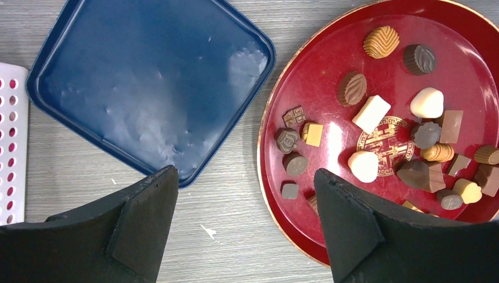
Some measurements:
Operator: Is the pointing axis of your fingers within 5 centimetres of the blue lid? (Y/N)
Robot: N.
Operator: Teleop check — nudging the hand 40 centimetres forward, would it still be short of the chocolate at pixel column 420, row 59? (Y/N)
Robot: N.
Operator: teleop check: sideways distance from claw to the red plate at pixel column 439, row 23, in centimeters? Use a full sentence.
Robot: The left/right gap between the gripper fingers and the red plate measures 20.3 centimetres right.
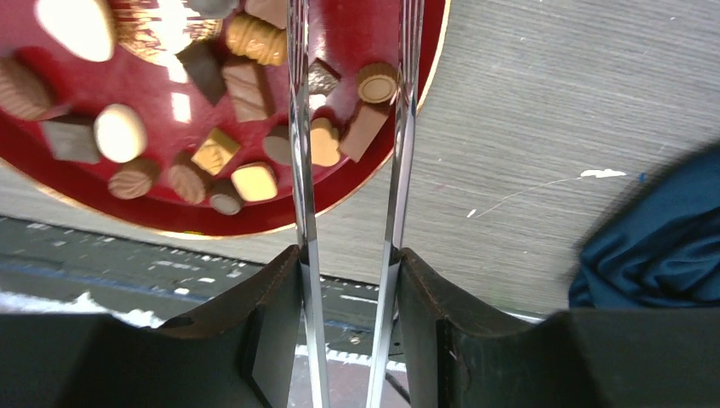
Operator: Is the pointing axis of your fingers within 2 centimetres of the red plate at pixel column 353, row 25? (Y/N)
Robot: N.
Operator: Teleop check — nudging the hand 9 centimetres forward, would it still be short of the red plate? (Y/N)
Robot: Y.
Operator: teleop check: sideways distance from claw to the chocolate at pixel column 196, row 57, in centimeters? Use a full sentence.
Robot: The left/right gap between the gripper fingers and the chocolate at pixel column 196, row 57 measures 8.0 centimetres left.
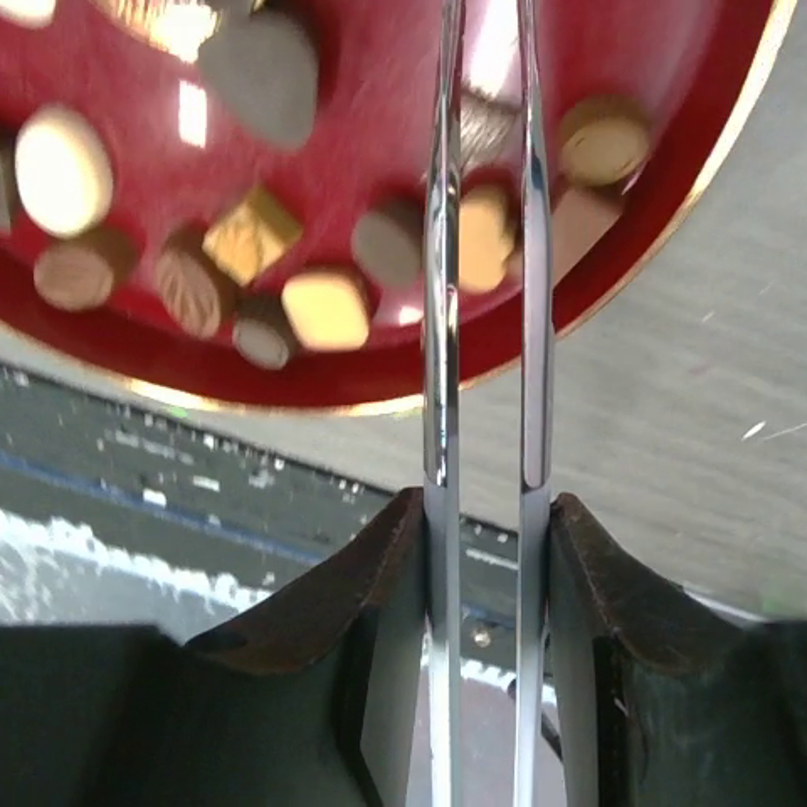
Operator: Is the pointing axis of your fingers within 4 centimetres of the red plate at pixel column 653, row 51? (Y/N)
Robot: N.
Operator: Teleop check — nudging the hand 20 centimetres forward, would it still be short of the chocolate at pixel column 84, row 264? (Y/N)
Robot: N.
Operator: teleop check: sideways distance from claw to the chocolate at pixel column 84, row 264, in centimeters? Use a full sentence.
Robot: The left/right gap between the gripper fingers and the chocolate at pixel column 84, row 264 measures 13.4 centimetres left.
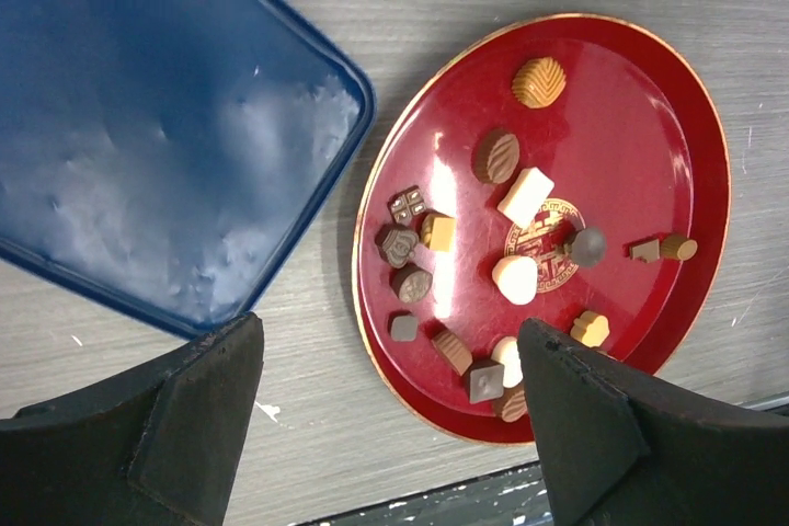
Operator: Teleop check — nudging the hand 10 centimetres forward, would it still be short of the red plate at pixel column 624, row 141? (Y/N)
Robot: Y.
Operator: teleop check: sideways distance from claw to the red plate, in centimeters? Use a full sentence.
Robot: The left/right gap between the gripper fingers and the red plate measures 17.0 centimetres right.
